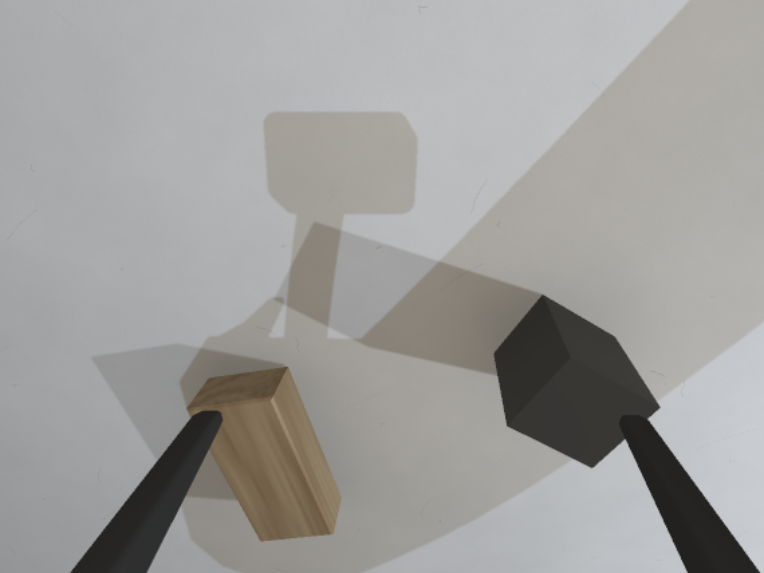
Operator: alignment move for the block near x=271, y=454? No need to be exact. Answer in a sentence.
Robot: The planar move that aligns the end effector with the block near x=271, y=454 is 0.07 m left and 0.09 m down.
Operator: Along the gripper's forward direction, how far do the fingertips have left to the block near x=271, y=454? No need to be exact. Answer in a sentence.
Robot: Along where the gripper points, the separation between its tips and the block near x=271, y=454 is 0.07 m.
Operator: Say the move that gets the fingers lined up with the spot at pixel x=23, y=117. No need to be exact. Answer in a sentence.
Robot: In the wrist camera view, aligning the jaws with the spot at pixel x=23, y=117 takes a move of 0.14 m left and 0.05 m up.
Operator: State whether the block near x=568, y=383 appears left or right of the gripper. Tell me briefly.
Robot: The block near x=568, y=383 lies to the gripper's right.
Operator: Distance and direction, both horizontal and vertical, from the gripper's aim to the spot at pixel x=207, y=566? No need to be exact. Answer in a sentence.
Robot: To point right at the spot at pixel x=207, y=566, I need to shift 0.14 m left and 0.22 m down.
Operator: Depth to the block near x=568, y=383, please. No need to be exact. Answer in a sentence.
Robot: Along the camera's viewing axis, the block near x=568, y=383 is 0.15 m out.
